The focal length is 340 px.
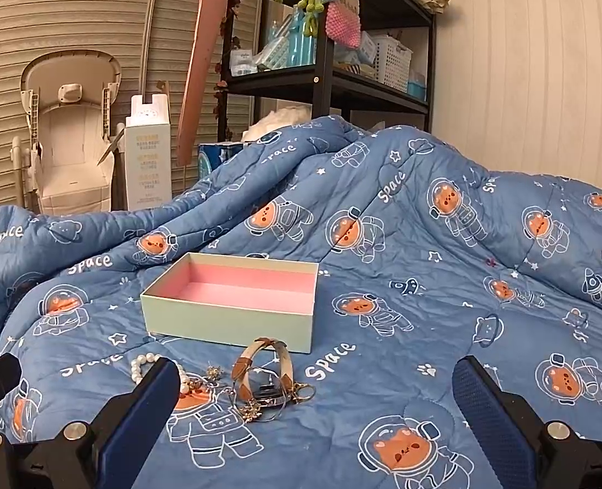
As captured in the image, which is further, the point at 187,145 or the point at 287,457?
the point at 187,145

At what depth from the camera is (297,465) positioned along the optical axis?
0.695 ft

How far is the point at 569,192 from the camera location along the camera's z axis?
547mm

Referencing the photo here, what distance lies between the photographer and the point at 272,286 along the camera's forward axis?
494 millimetres

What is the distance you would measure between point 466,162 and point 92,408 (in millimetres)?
724

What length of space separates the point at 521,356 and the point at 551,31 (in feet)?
4.64

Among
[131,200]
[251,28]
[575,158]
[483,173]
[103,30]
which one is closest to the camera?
[483,173]

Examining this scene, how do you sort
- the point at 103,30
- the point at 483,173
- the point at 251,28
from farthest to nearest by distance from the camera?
the point at 251,28 → the point at 103,30 → the point at 483,173

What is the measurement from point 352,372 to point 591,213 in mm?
584

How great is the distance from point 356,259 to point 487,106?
114.9 centimetres

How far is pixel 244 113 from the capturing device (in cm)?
202.3

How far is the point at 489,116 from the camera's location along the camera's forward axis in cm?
122.2

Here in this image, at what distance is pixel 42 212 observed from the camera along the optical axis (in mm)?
1052

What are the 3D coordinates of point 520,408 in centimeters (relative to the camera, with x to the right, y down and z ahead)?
(5.7, 4.2, 6.7)

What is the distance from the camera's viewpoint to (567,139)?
99.8 cm

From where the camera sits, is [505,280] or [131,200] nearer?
[505,280]

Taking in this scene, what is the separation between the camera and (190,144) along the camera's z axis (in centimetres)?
103.4

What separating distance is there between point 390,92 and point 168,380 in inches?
48.57

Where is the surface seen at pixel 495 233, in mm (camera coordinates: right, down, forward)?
(348, -24, 535)

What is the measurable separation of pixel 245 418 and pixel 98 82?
154.4cm

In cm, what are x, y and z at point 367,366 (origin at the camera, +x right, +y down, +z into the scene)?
(6.9, 12.7, 33.4)

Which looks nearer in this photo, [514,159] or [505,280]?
[505,280]

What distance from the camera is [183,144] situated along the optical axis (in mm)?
953
